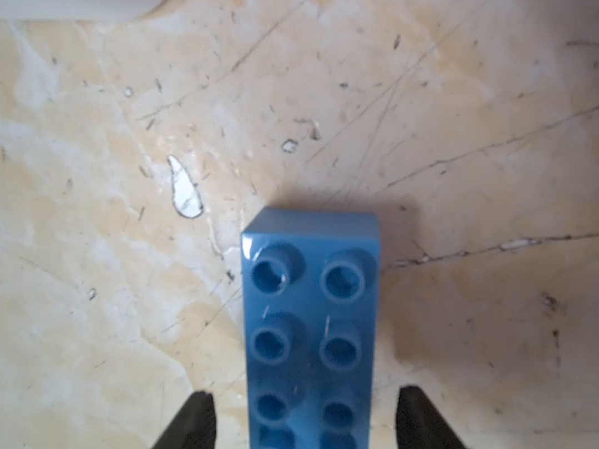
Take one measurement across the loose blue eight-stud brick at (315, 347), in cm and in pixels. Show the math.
Actual size ≈ 3.0 cm
Edges: (245, 344), (374, 351)
Size in the image = sqrt((374 - 245)^2 + (351 - 344)^2) = 129 px
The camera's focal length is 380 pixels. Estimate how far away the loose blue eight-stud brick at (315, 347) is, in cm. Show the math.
Depth = focal length * actual size / size in the image = 380 * 3.0 / 129 = 8.8 cm
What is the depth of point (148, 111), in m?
0.10
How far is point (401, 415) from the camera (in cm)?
9.2
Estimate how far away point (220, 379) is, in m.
0.12
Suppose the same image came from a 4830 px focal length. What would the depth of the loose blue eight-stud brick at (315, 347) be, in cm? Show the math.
Depth = focal length * actual size / size in the image = 4830 * 3.0 / 129 = 112.3 cm
